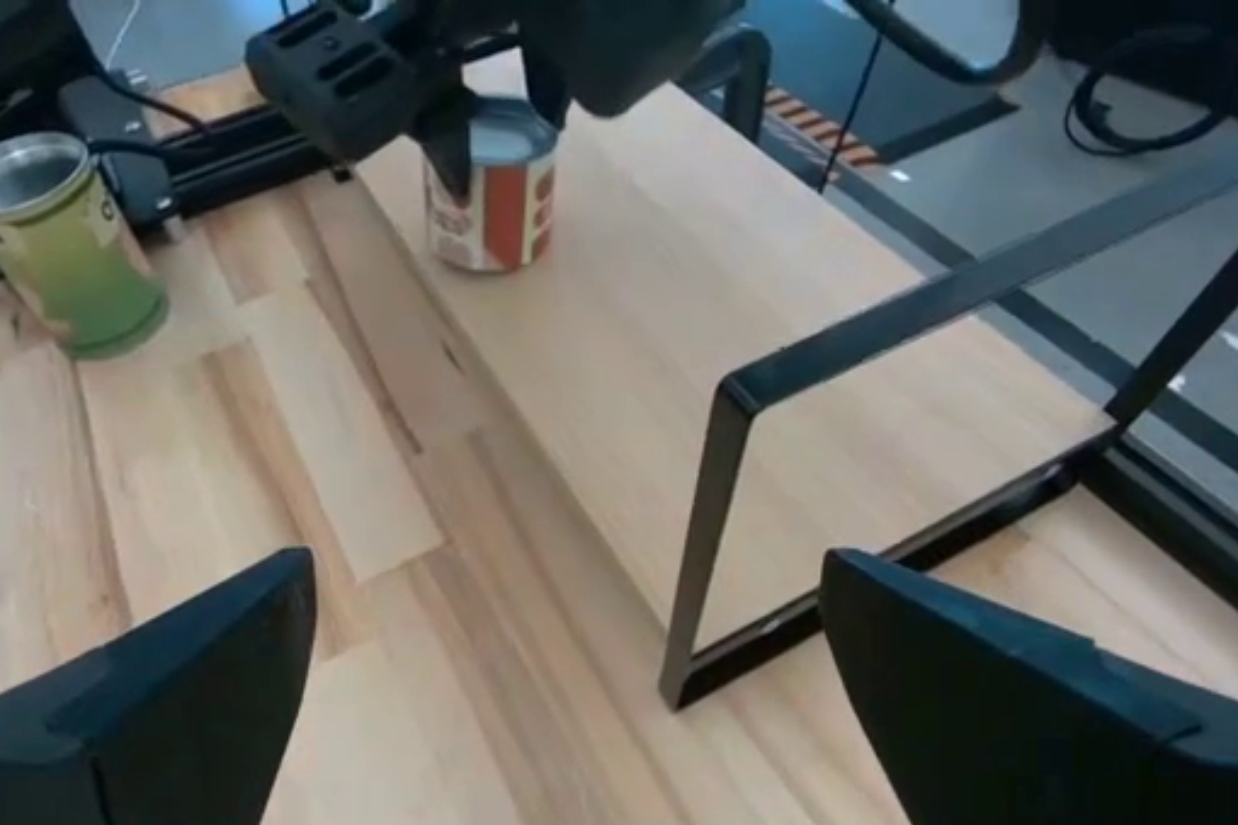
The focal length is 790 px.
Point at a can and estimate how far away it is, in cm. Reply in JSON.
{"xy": [35, 205], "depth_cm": 36.9}
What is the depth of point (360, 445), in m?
0.387
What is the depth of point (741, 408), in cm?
15.5
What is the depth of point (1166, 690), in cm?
6.6
